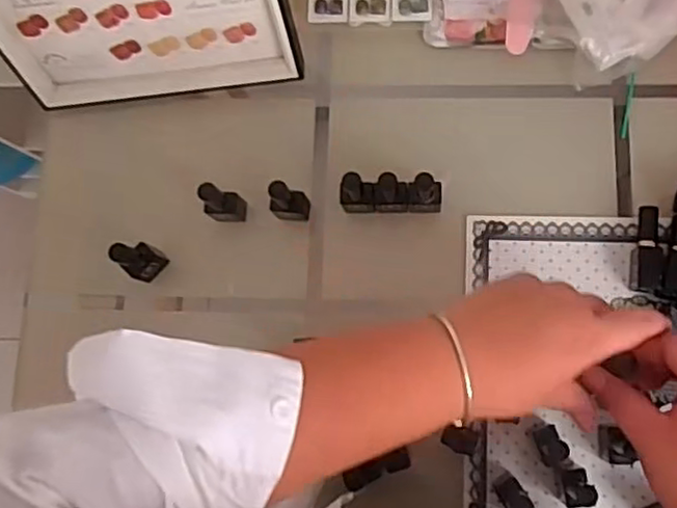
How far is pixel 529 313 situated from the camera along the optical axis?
40.5 centimetres

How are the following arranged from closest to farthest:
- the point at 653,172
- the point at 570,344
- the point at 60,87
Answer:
the point at 570,344 < the point at 653,172 < the point at 60,87

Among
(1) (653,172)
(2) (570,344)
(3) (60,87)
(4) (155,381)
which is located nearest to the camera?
(4) (155,381)

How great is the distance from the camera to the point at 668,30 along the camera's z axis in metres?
0.627

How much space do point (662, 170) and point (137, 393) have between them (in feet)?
1.771

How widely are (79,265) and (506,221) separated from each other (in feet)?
1.397

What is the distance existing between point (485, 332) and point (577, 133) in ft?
1.091

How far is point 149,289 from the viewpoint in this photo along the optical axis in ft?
2.344

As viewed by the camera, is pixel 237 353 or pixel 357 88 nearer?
pixel 237 353

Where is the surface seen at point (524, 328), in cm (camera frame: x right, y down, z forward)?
(11.4, 4.5, 40.1)

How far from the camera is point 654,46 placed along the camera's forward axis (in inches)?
24.88

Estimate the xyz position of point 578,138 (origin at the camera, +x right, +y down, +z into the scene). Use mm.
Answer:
(238, -114, 646)

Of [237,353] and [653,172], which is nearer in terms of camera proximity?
[237,353]

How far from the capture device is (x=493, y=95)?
66.4 centimetres

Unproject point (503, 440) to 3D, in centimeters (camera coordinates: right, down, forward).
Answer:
(15.2, 17.0, 61.2)

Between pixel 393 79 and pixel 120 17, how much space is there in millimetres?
265

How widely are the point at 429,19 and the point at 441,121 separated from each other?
10.8 centimetres

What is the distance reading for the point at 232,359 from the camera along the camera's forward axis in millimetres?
359

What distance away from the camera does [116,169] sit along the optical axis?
73.2 cm

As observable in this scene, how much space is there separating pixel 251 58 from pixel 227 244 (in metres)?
0.185

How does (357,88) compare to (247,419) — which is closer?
(247,419)

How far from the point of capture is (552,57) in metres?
0.660

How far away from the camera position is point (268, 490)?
1.146 feet
